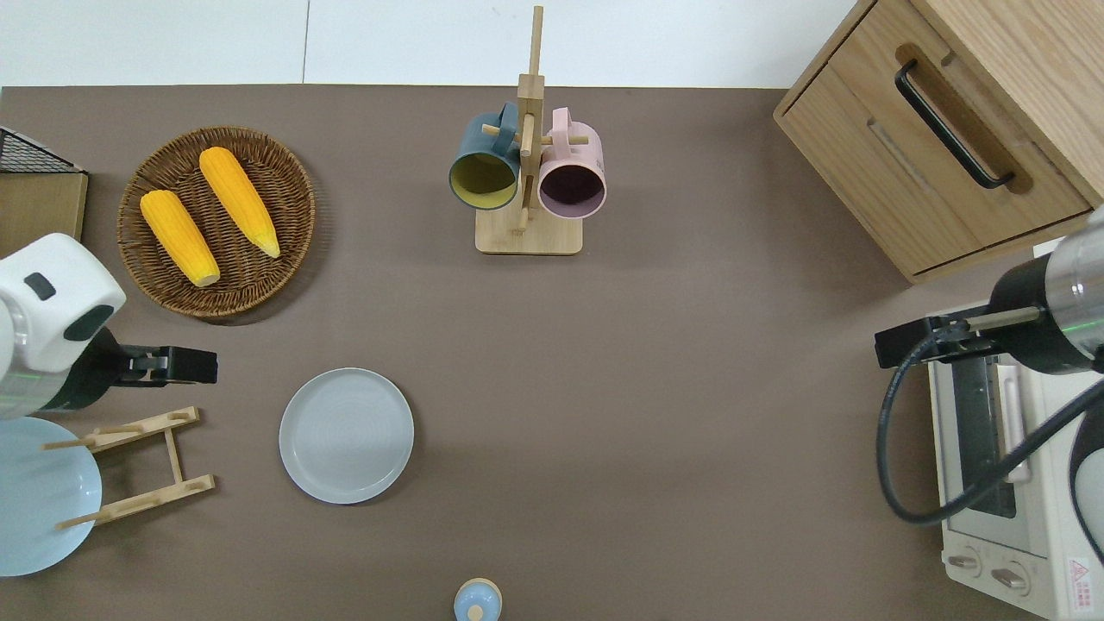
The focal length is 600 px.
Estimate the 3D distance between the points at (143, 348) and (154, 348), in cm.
0.8
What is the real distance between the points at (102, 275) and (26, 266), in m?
0.044
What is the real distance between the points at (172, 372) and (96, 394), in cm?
5.1
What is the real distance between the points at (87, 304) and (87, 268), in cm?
2.6
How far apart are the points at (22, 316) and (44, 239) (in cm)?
5.9
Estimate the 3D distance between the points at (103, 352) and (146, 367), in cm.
3.5
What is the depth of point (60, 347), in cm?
39.0
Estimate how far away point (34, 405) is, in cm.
40.0
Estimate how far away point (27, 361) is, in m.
0.373
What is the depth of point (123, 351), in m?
0.471
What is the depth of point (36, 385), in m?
0.388
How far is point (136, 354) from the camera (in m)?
0.481
